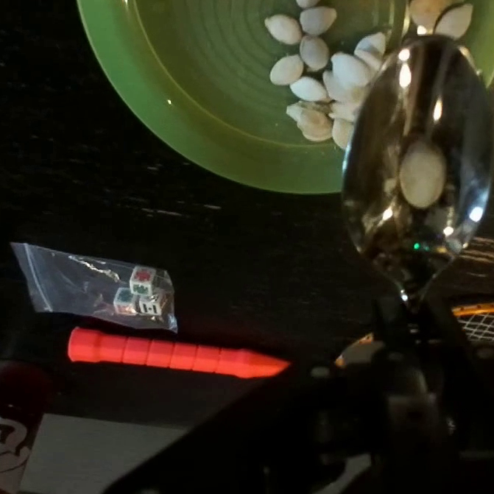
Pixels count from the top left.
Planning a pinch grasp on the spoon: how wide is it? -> Roughly 0.040 m.
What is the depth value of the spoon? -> Roughly 0.150 m.
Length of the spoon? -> Roughly 0.067 m.
